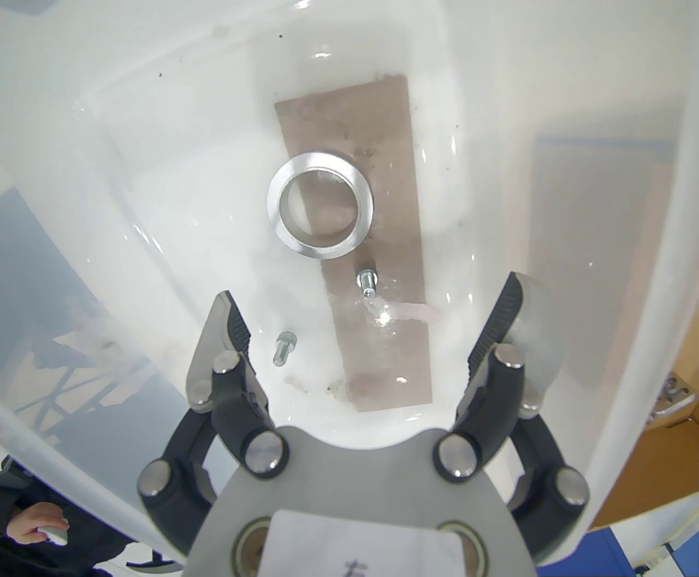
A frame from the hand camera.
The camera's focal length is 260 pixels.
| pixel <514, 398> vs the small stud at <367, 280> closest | Pixel <514, 398> |
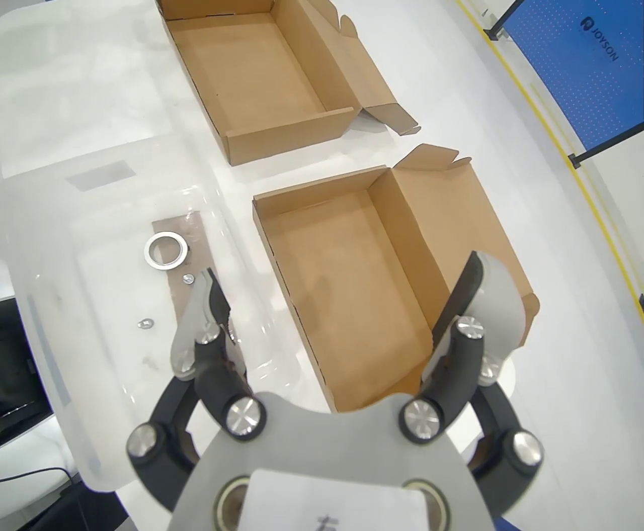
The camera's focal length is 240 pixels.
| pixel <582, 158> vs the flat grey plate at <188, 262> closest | The flat grey plate at <188, 262> |
